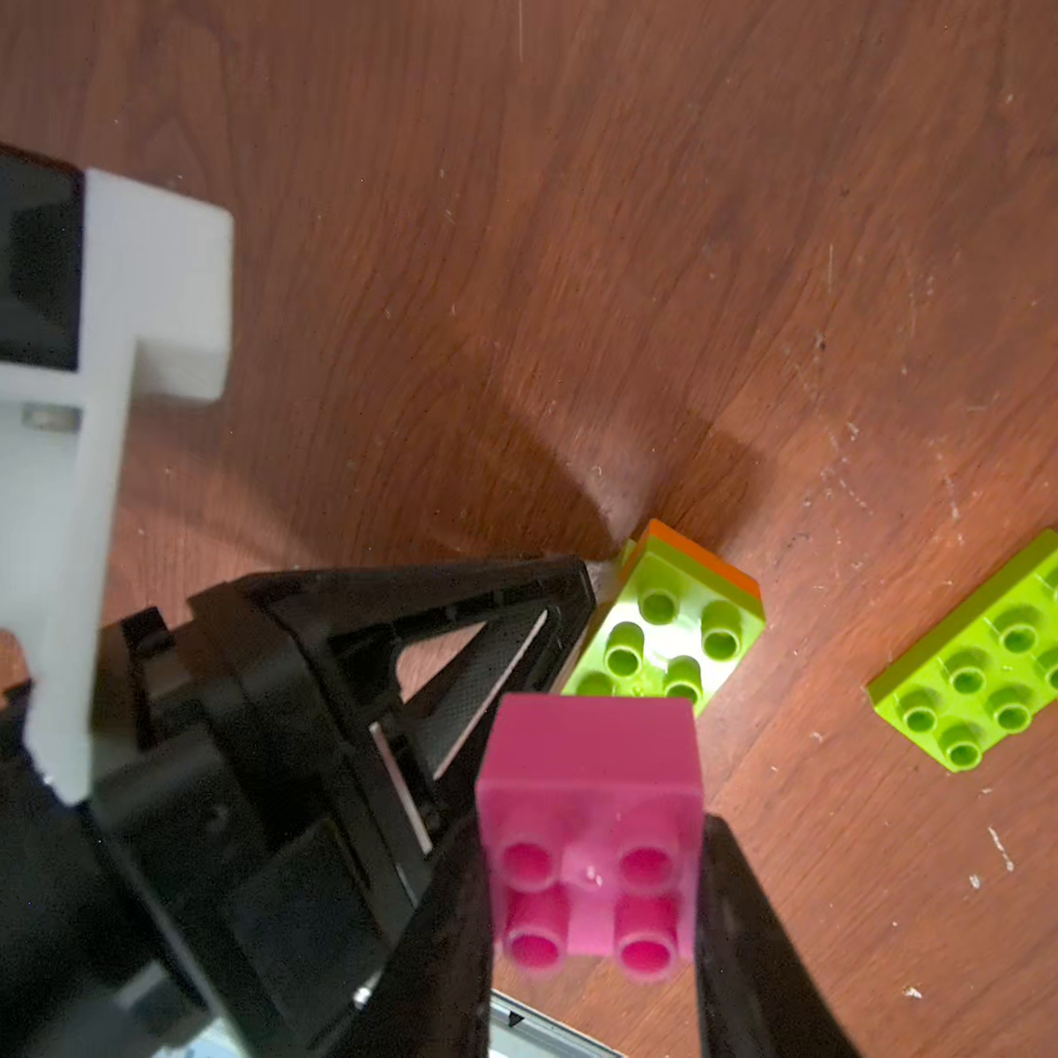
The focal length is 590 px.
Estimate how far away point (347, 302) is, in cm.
16.2
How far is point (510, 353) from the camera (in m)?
0.160
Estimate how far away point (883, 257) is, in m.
0.139
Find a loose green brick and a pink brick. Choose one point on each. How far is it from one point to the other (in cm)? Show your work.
Loose green brick: at (1011, 651), depth ≈ 15.3 cm
Pink brick: at (588, 761), depth ≈ 8.2 cm
Gap across the image ≈ 10.7 cm
Depth gap = 15.3 − 8.2 = 7.1 cm
Distance = √(gap across the image² + depth gap²) = √(10.7² + 7.1²) = 12.8 cm
